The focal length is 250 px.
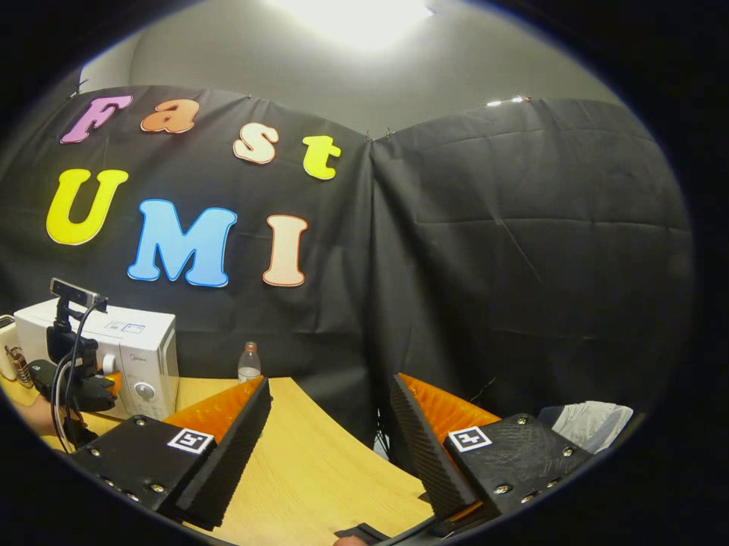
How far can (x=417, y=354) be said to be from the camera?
2.551 ft

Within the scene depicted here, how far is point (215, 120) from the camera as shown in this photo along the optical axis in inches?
25.26

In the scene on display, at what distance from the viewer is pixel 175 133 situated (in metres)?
0.546

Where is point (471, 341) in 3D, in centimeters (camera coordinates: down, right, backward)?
(23.3, 33.7, -67.1)

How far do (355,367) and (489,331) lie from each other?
568mm

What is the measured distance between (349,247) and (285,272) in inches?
11.66

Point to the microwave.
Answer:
(121, 356)

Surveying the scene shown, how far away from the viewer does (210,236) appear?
2.233ft

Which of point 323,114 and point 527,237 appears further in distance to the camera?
point 323,114

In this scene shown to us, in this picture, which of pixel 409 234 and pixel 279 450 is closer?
pixel 279 450

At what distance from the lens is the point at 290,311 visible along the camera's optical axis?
2.823 ft

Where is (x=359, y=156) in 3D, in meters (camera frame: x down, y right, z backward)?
(-0.666, -0.006, -1.099)

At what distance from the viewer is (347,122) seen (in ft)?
3.661

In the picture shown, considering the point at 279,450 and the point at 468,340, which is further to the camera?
the point at 468,340

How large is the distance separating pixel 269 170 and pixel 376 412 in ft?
4.015

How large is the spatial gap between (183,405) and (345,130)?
4.779 ft

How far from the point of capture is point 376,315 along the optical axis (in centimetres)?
89.9

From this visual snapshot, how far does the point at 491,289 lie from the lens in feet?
2.114
